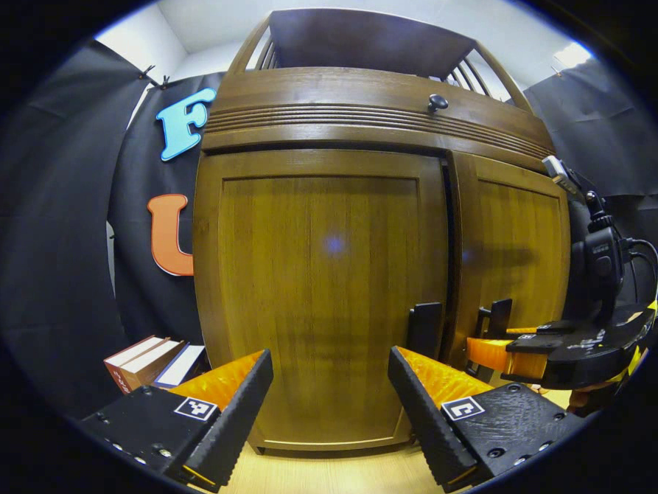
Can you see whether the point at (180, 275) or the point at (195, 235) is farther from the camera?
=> The point at (180, 275).
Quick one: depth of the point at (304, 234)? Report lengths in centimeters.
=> It's about 21.2 cm away.
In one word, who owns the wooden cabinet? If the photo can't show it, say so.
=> Unknown
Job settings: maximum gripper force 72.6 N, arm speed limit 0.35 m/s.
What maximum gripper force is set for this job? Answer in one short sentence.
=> The maximum gripper force is set to 72.6 N.
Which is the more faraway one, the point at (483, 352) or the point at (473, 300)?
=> The point at (473, 300) is the more distant one.
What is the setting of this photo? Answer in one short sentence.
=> It is an indoor space with dark fabric hung around the sides.
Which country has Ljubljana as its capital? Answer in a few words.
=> Slovenia
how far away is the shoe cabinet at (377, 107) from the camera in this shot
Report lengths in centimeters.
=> 21.4 cm, roughly.
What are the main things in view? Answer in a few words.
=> Wooden cabinet, two letters, books, gripper fingers, another gripper, dark curtains
